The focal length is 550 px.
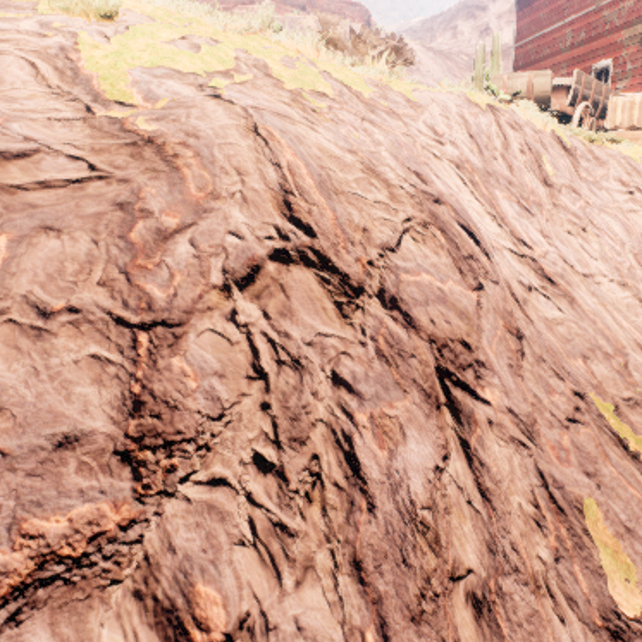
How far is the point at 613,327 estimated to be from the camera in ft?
13.3

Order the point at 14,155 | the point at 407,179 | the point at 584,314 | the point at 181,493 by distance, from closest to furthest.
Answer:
1. the point at 181,493
2. the point at 14,155
3. the point at 407,179
4. the point at 584,314

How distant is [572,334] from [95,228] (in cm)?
306

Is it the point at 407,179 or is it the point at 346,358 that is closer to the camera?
the point at 346,358

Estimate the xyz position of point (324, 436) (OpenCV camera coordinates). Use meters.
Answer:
(0.02, 0.35, 1.75)

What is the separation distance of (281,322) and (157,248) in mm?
504

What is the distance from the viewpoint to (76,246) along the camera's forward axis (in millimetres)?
1937

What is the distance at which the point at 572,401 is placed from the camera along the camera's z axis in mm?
2749

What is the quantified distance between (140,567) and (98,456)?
0.28 meters

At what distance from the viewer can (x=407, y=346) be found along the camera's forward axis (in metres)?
2.17

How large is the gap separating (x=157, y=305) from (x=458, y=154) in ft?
12.1

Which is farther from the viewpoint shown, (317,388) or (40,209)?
(40,209)

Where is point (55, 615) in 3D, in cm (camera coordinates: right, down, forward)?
(-52, 58, 126)

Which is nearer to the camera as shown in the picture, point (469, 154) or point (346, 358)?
point (346, 358)

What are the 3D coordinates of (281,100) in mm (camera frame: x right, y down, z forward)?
(-242, -1435, 3519)

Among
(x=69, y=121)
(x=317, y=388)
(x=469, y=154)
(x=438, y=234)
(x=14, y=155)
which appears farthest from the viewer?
(x=469, y=154)

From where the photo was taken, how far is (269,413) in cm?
172

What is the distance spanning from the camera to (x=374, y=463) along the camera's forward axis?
1756 millimetres

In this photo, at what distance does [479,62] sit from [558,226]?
16367mm

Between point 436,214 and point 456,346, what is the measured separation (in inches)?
40.5

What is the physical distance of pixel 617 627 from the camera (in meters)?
1.93

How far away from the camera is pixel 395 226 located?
277 centimetres

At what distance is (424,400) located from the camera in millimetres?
2044
